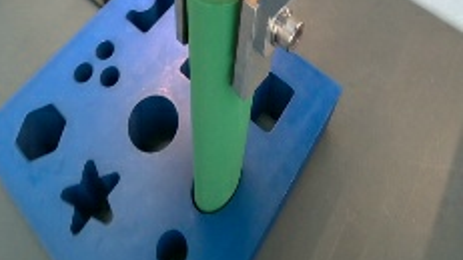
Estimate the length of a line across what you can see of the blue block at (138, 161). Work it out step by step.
Real size ≈ 23.2 cm
Edge pixels: (26, 84), (259, 244)
Apparent size = sqrt((259 - 26)^2 + (244 - 84)^2) = 283 px
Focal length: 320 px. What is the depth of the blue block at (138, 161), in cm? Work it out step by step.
Distance = focal length * real size / apparent size = 320 * 23.2 / 283 = 26.2 cm
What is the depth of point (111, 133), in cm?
26.4
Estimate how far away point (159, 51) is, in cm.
29.8
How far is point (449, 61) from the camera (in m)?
0.34
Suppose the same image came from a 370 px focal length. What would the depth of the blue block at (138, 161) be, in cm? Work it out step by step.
Distance = focal length * real size / apparent size = 370 * 23.2 / 283 = 30.3 cm
